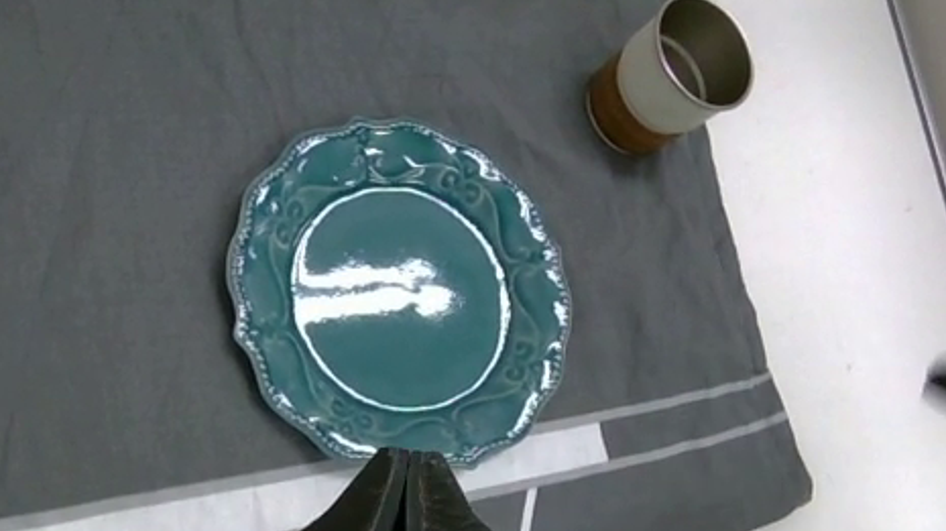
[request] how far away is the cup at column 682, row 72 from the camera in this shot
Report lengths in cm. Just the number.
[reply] 52.3
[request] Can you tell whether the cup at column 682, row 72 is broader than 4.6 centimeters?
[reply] Yes.
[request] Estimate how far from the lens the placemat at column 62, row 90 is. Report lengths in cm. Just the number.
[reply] 39.9
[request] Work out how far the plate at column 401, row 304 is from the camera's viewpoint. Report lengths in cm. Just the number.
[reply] 45.6
